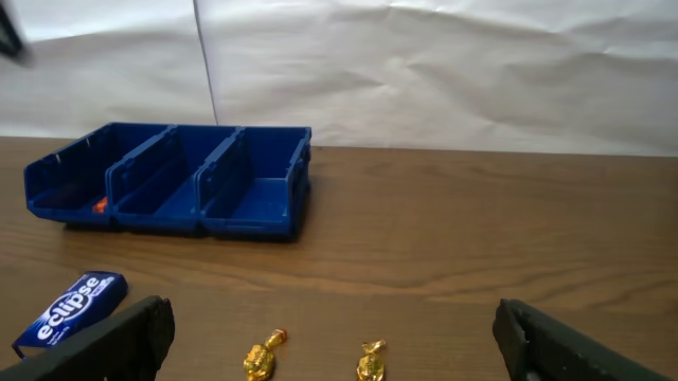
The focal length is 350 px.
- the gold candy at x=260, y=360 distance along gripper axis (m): 0.090
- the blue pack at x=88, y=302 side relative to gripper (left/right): left
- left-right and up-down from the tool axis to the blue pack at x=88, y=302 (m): left by 0.205, then down by 0.136
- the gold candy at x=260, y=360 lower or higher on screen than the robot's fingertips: lower
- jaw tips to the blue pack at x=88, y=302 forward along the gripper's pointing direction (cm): 12.7
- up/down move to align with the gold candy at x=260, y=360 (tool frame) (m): down by 0.153
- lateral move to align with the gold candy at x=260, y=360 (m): left by 0.058
